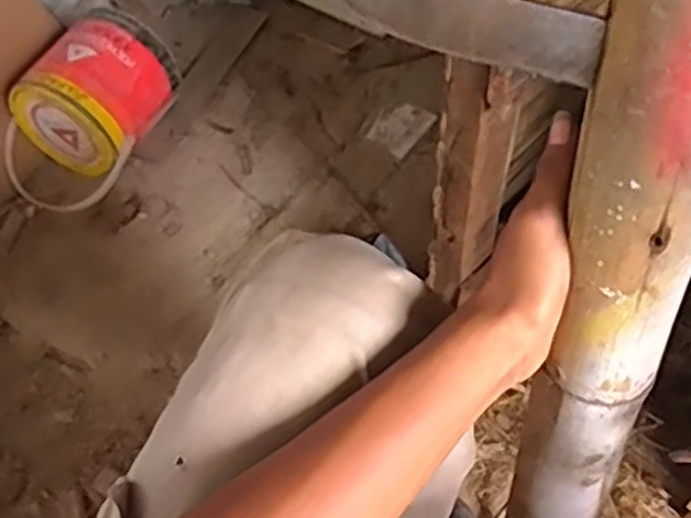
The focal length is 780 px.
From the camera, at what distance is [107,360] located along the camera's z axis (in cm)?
93.2

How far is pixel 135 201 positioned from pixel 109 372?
0.759ft

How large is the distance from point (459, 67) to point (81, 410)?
590 mm

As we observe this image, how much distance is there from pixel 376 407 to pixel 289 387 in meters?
0.046

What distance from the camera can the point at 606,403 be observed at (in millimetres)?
412

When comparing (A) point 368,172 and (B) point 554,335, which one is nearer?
(B) point 554,335

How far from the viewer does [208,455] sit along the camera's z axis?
0.378m

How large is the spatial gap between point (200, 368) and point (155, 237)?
24.85 inches

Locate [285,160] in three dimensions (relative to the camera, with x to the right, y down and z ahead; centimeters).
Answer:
(-7.9, -13.2, 108.2)

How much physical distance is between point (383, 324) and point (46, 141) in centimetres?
76.2

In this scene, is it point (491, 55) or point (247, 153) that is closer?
point (491, 55)

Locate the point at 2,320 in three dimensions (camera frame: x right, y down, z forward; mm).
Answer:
(-412, 77, 970)

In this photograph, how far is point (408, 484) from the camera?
1.204 feet

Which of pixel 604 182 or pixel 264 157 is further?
pixel 264 157

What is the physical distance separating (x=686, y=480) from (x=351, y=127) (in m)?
0.639

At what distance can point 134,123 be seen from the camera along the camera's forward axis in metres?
1.020

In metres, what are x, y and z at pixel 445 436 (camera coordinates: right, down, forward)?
(0.049, 0.087, 0.373)

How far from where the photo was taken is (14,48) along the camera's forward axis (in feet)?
3.391

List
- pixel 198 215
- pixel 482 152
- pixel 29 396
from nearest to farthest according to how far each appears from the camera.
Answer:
pixel 482 152 < pixel 29 396 < pixel 198 215

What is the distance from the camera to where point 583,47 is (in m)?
0.319

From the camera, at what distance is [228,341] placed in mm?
401

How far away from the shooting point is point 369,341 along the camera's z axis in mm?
391

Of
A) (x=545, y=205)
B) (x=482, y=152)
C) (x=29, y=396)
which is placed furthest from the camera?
(x=29, y=396)
